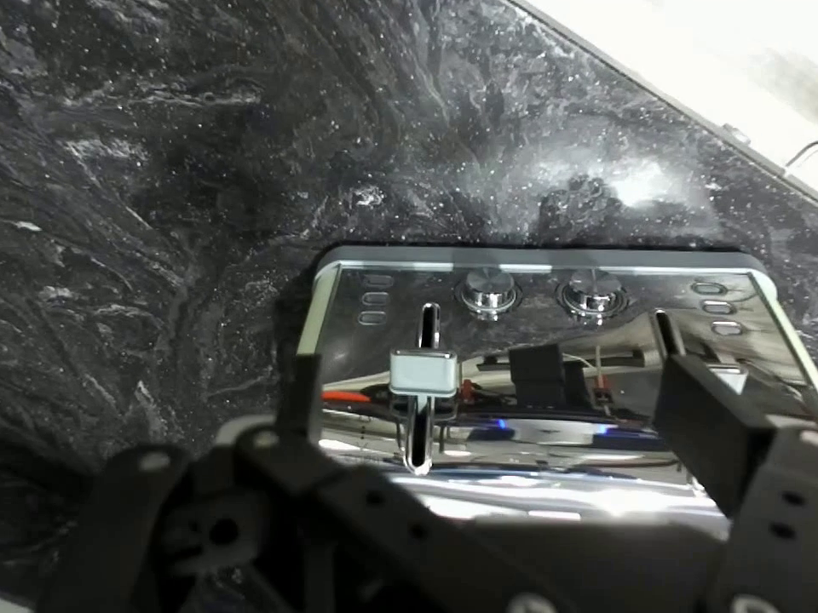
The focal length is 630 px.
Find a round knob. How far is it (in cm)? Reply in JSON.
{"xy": [488, 290], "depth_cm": 34.9}
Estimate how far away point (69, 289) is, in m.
0.466
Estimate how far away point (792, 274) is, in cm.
38.6
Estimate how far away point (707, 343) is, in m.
0.321
